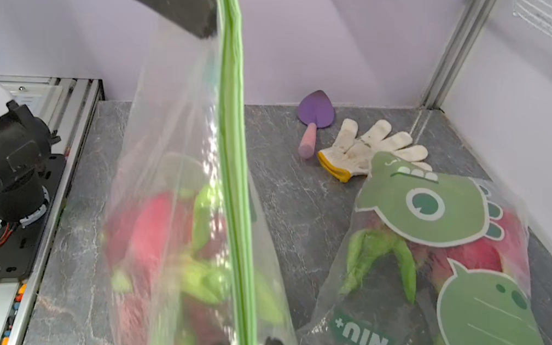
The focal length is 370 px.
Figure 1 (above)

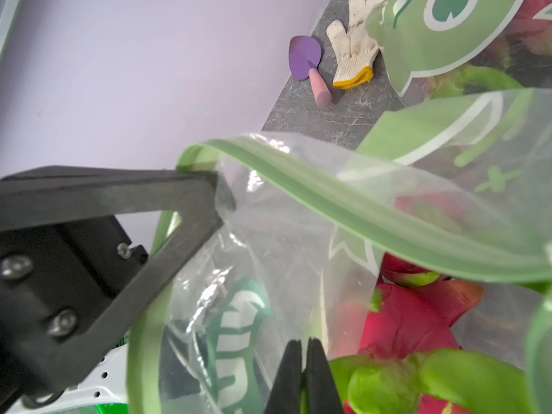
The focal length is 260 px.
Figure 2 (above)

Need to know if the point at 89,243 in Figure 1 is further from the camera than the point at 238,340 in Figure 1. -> yes
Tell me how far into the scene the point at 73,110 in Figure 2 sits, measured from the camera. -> 45.9 cm
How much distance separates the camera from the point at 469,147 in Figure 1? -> 75.9 cm
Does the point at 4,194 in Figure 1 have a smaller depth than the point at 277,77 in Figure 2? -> yes
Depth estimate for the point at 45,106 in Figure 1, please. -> 61.1 cm
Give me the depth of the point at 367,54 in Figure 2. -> 39.0 cm
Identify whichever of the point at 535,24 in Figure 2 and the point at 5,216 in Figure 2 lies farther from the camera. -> the point at 535,24 in Figure 2
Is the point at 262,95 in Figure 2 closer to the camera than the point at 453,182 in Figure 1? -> no
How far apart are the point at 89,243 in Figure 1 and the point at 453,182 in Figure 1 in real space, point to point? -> 47.5 cm
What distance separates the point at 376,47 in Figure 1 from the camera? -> 75.5 cm
